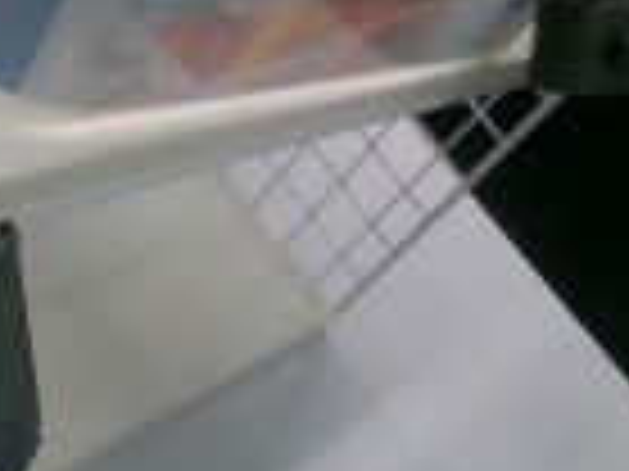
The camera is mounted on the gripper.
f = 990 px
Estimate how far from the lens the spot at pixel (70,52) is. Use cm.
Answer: 15.4 centimetres
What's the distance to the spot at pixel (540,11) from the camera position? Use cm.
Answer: 25.5 centimetres
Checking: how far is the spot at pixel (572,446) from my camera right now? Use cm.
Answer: 55.5 centimetres
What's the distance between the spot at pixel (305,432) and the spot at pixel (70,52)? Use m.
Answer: 0.315 metres
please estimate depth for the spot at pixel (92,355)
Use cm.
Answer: 38.1 centimetres
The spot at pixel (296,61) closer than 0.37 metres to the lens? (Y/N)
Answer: Y
